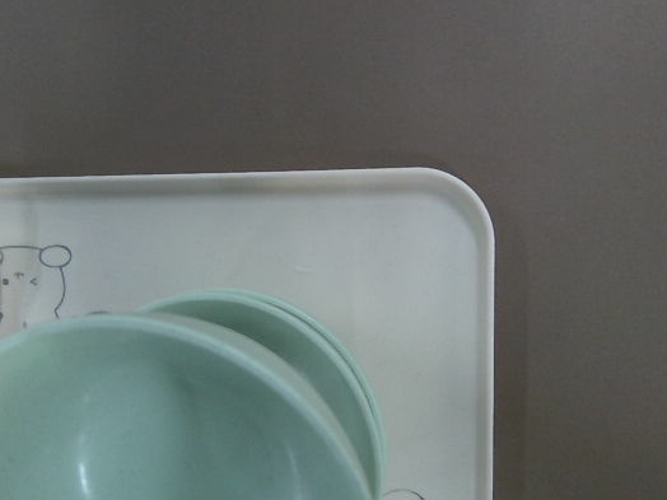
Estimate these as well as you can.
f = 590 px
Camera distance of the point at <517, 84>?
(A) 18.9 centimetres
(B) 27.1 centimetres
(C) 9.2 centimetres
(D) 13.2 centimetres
B
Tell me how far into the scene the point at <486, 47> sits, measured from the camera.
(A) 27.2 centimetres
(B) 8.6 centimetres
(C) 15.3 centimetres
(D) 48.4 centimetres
A
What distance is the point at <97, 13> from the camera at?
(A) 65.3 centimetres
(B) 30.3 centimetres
B
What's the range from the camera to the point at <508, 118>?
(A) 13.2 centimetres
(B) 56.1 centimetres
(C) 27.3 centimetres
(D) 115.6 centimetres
C
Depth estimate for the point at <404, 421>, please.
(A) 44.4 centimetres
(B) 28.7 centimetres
B
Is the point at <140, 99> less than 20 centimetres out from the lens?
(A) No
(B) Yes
A
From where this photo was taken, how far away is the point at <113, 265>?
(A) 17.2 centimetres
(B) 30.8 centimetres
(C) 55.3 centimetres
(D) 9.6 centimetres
B
